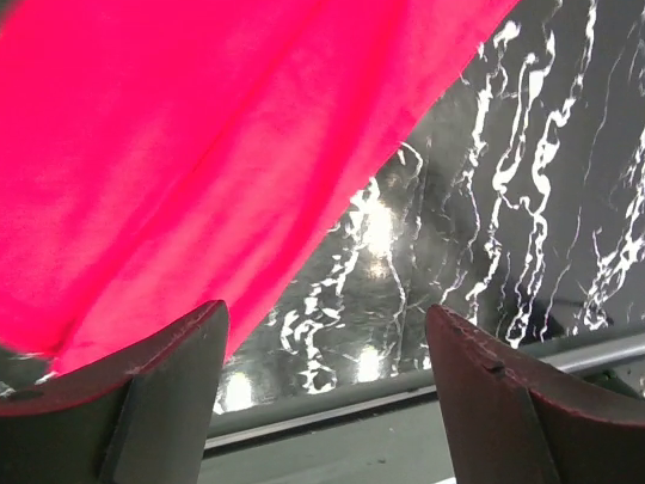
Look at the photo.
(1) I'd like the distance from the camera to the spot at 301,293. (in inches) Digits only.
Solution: 13.8
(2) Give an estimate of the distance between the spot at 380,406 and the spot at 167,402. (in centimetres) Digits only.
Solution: 36.7
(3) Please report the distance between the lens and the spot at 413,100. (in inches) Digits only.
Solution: 12.5
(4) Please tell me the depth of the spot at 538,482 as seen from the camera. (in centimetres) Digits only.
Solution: 7.1
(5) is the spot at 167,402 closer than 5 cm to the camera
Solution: nope
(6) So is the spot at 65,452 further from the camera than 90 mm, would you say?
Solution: nope
